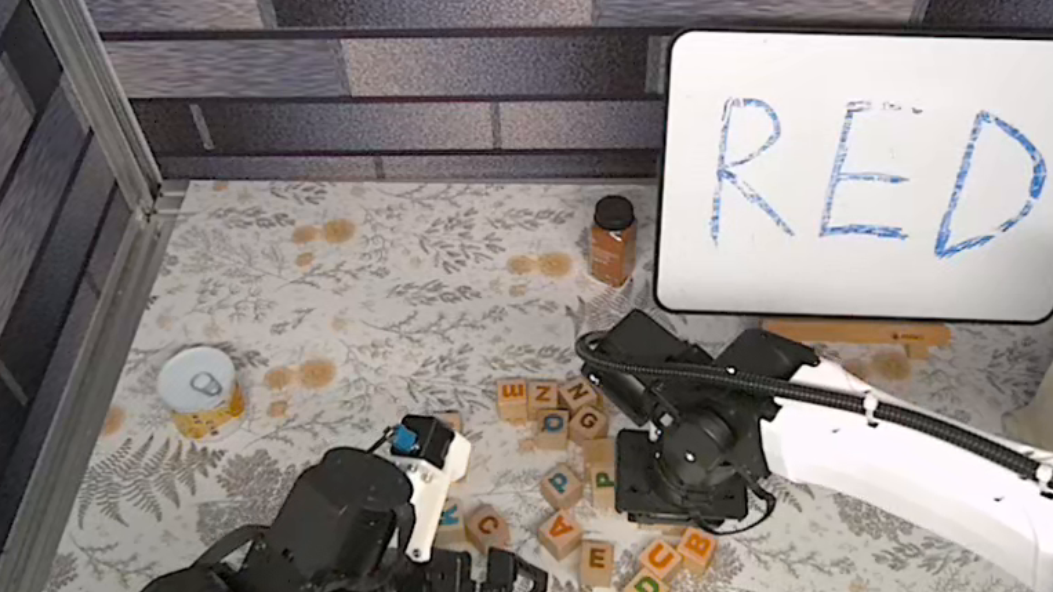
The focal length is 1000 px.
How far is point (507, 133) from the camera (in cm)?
122.1
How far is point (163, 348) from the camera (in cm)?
108.1
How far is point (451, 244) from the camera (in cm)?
118.0
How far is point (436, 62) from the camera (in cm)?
114.2
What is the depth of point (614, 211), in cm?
107.5
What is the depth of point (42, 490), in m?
1.03
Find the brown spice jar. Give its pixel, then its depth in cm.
(613, 235), 108.1 cm
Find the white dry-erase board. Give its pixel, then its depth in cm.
(802, 174), 98.0 cm
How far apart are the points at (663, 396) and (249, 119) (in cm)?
74.9
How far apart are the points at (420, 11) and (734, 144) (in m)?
0.38
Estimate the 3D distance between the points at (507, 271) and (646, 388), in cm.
49.2
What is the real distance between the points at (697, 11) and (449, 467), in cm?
62.5
